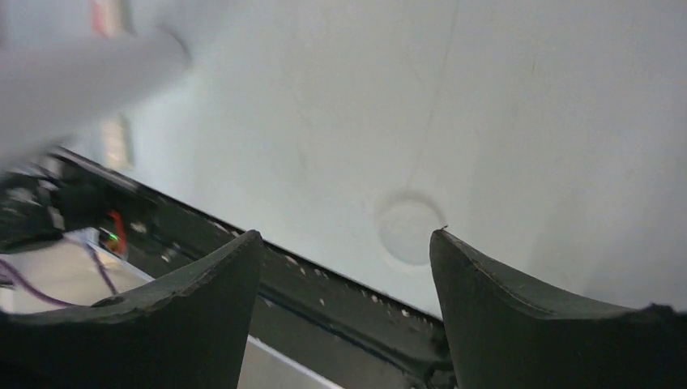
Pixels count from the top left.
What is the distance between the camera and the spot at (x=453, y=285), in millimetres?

117 mm

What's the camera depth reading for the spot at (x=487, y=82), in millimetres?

281 mm

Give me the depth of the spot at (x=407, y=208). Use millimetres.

325 mm

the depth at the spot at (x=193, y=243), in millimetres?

441 mm

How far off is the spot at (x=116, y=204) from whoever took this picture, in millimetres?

481 mm

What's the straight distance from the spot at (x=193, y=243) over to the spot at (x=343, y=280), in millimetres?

208 mm

